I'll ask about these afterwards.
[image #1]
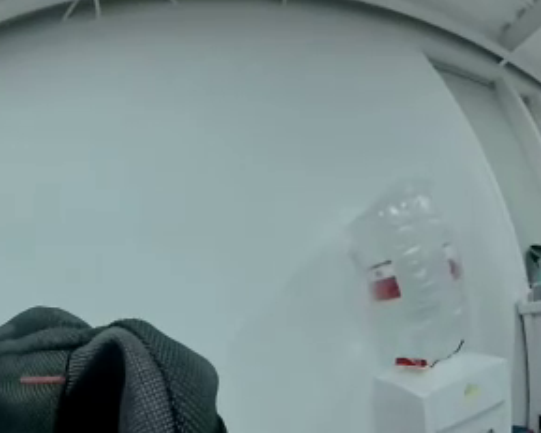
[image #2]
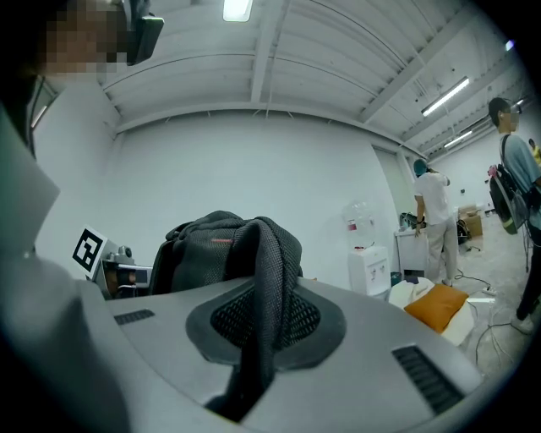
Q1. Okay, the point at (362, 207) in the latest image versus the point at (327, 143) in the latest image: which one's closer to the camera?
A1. The point at (362, 207) in the latest image.

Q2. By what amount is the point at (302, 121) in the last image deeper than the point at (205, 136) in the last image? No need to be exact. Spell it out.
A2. Thirty-five centimetres.

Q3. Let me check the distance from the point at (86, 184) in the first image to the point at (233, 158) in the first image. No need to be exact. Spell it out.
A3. Fifty-two centimetres.

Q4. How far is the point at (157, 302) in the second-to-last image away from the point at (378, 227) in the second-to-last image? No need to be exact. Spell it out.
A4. Sixty-six centimetres.

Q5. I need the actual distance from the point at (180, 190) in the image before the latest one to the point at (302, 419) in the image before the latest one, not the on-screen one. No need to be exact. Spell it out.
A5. Eighty-four centimetres.

